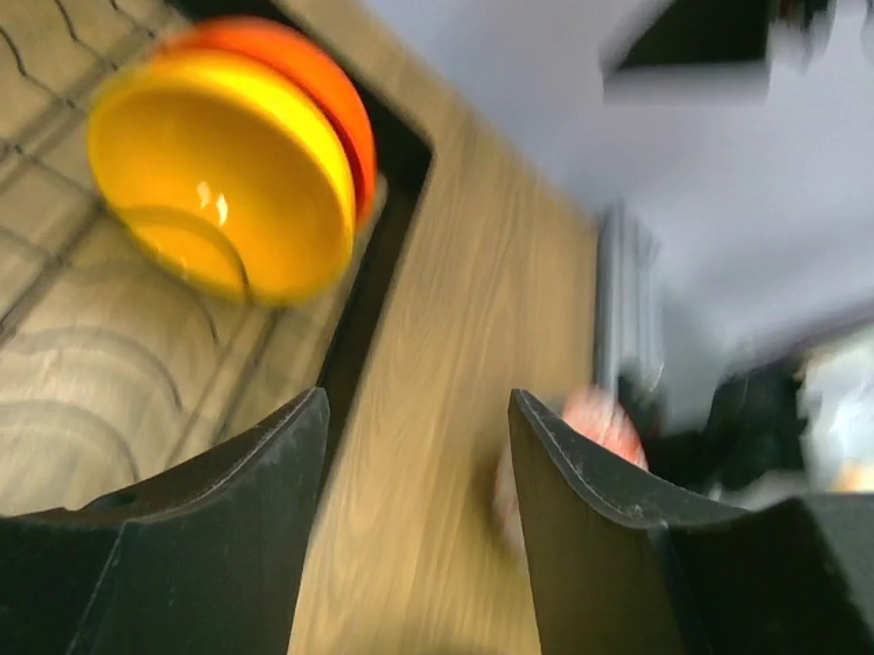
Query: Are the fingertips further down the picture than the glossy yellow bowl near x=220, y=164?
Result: Yes.
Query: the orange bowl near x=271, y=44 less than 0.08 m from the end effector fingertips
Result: No.
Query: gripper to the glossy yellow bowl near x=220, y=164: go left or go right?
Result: From what I can see, left.
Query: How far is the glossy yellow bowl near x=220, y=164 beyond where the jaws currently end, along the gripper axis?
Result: The glossy yellow bowl near x=220, y=164: 4.5 in.
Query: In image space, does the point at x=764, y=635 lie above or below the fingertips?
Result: In the camera image, the point at x=764, y=635 is below the fingertips.
